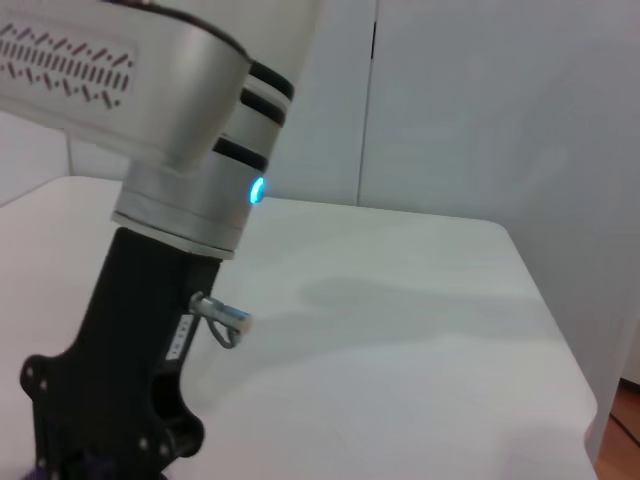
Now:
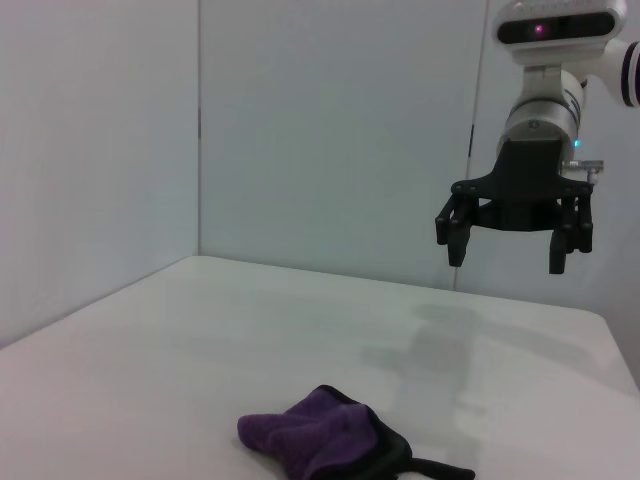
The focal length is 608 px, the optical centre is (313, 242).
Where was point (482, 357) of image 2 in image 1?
[389, 277]
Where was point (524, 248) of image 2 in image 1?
[428, 159]
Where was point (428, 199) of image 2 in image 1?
[329, 107]
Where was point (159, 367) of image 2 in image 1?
[23, 314]
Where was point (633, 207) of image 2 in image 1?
[536, 112]
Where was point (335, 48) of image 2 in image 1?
out of view
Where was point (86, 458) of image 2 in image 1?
out of view
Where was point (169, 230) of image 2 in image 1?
[30, 148]
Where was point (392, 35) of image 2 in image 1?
out of view
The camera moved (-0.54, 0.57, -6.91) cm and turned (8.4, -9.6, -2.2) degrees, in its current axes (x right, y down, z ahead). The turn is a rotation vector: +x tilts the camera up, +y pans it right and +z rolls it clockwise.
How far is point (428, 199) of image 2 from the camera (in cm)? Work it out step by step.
Same point in image 1: (329, 107)
Lens distortion: small
Corrected for the turn = (329, 107) rotated by (-8.4, 9.6, 2.2) degrees = (435, 199)
Parallax in x = 435 − 428 = 7 px, too small to triangulate
Depth ≈ 85.0 cm
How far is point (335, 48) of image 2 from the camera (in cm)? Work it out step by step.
Same point in image 1: out of view, so can't triangulate
Depth ≈ 83.3 cm
